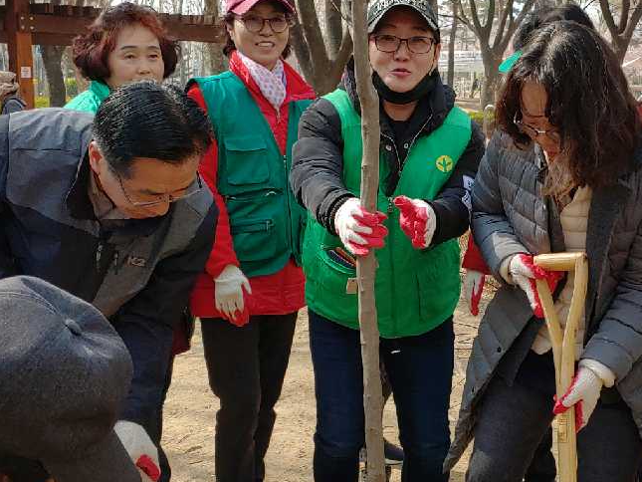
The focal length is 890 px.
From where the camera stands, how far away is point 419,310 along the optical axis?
8.39 ft

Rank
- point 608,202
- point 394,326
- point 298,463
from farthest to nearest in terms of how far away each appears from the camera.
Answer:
point 298,463
point 394,326
point 608,202

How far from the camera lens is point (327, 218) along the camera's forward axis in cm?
231

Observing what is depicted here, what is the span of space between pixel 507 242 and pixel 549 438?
1160 millimetres

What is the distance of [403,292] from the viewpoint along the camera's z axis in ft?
8.34

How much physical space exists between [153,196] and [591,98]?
42.9 inches

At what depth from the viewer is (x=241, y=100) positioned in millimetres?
2934

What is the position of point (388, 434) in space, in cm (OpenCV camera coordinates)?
(31, 87, 396)

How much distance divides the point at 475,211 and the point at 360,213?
488mm

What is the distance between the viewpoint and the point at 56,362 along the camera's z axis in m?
1.17

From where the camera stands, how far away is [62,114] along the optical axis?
241 centimetres

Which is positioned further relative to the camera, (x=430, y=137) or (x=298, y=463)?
(x=298, y=463)

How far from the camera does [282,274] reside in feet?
9.61

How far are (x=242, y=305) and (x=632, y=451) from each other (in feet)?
3.88

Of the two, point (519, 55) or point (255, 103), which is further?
point (255, 103)

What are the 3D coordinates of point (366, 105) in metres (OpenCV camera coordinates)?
(0.10, -0.30, 1.95)

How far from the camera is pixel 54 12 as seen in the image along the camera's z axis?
8348mm

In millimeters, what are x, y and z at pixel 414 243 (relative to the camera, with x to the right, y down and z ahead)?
(249, 7, 2341)

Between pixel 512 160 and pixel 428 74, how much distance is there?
443 mm

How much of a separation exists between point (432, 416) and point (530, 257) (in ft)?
2.22

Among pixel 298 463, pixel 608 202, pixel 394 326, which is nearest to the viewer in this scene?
pixel 608 202

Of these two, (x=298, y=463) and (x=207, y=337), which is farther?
(x=298, y=463)

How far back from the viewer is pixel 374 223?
206 cm
